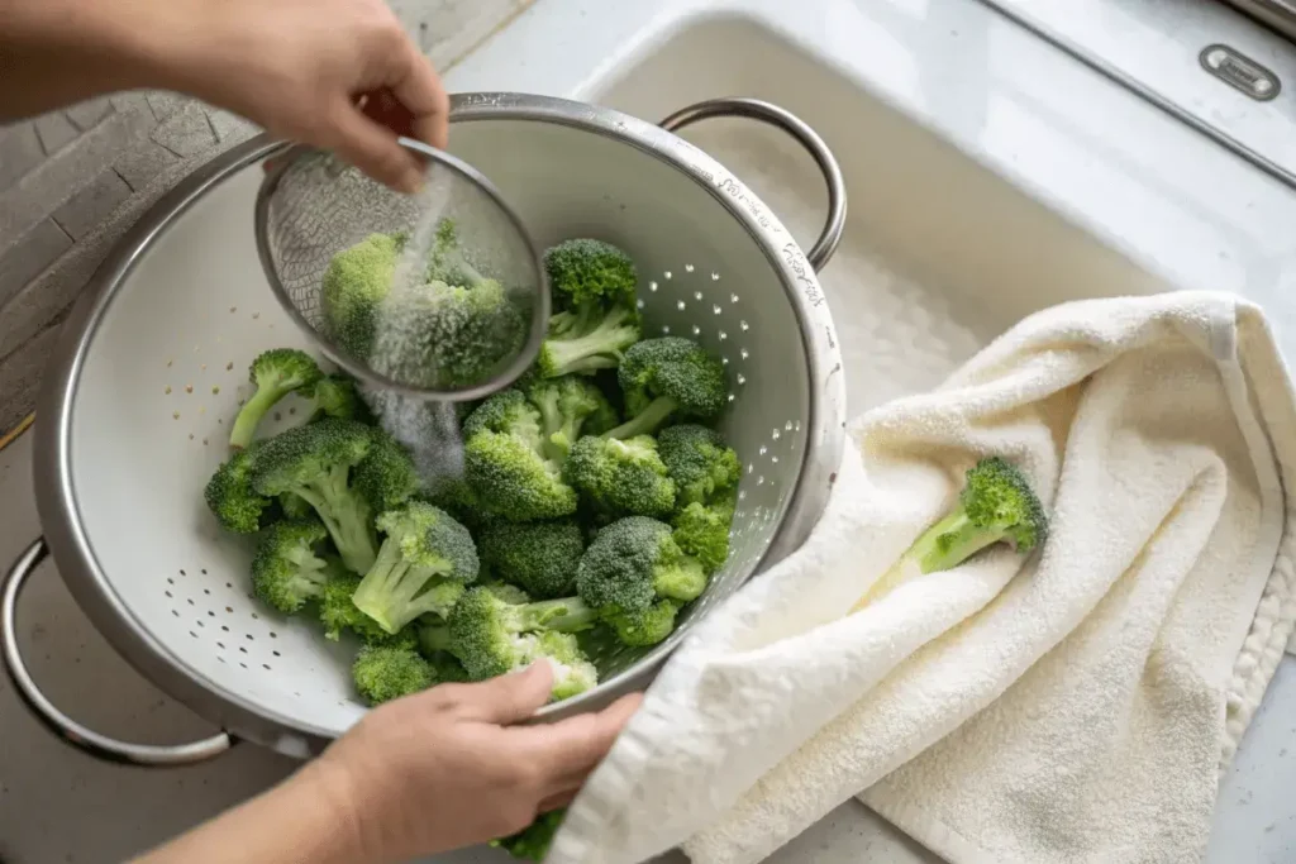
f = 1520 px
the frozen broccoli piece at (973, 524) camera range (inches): 21.6
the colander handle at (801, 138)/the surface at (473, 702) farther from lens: colander handle at (801, 138)
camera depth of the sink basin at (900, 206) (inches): 26.6
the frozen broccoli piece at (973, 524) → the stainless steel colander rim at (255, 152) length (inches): 11.2
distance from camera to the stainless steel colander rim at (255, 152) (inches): 20.2
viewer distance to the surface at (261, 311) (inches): 22.3
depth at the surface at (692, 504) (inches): 21.6
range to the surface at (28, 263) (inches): 22.1
